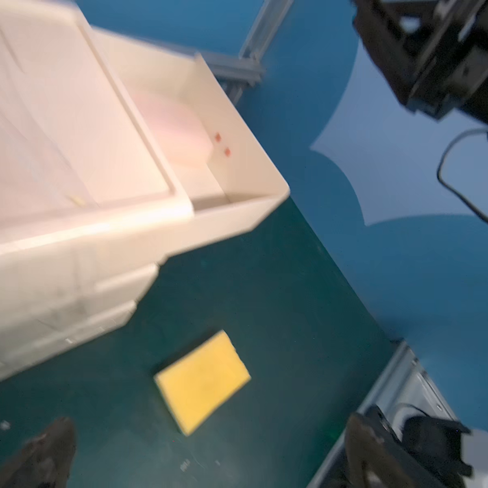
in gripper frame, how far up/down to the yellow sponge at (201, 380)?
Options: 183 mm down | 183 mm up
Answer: 183 mm down
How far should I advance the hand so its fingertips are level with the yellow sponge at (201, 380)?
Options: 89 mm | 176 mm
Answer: 176 mm
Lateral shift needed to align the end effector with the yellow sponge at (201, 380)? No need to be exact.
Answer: 8 mm to the left.
